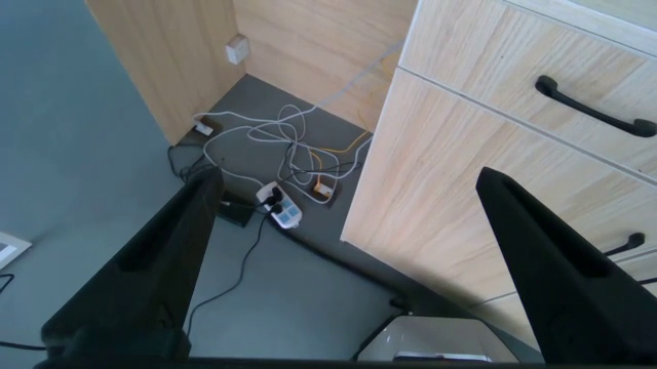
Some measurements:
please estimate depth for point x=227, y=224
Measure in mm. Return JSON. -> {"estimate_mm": 1089}
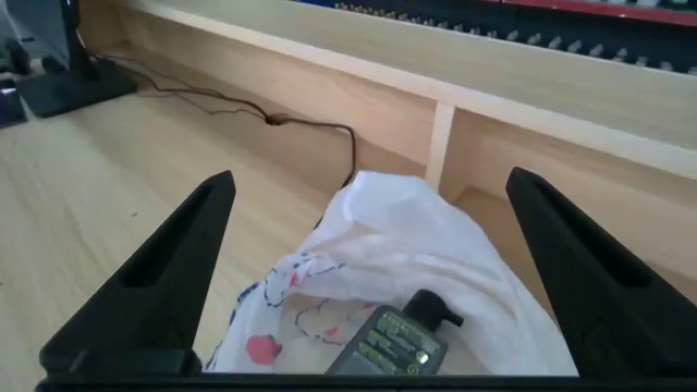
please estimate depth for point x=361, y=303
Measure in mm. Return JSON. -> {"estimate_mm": 326}
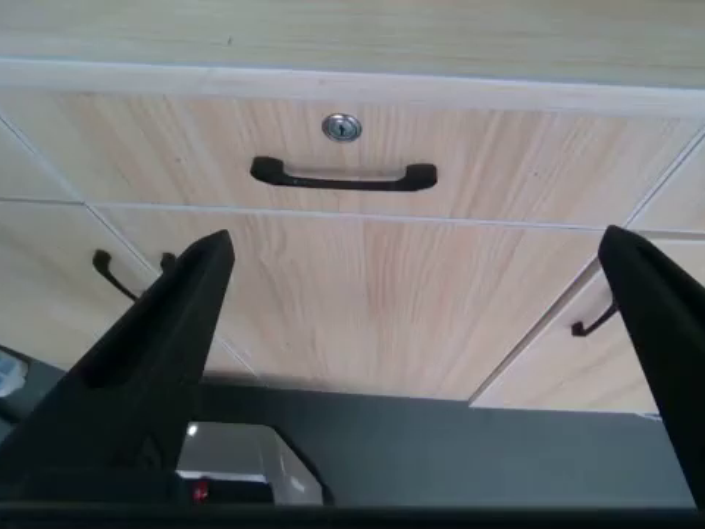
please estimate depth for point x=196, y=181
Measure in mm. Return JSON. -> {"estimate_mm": 368}
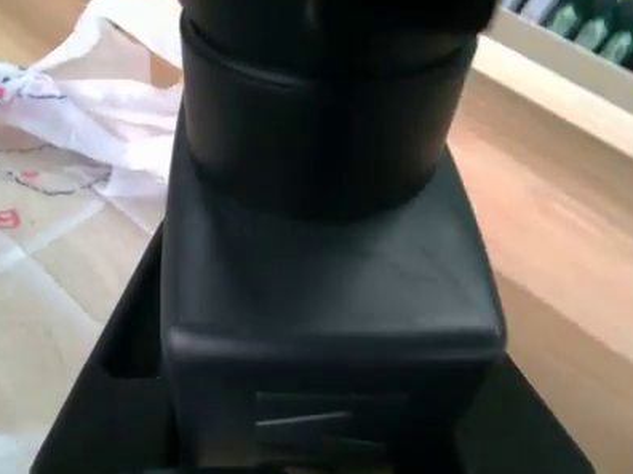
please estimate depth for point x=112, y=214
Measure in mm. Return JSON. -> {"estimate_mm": 340}
